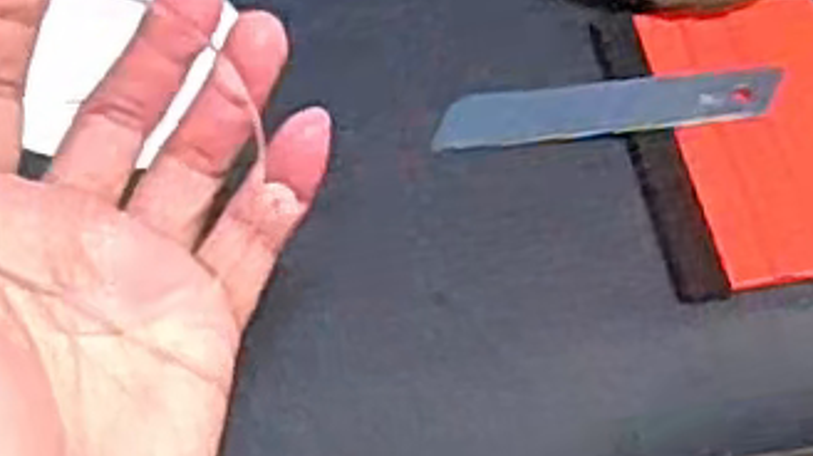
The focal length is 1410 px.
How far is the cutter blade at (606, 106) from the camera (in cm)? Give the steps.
Edges: (436, 127), (776, 93)
Physical size ≈ 10.1 cm
Size in the image = √((776 - 436)² + (127 - 93)²) = 342 px
Distance = focal length × physical size / size in the image = 1410 × 10.1 / 342 = 41.6 cm
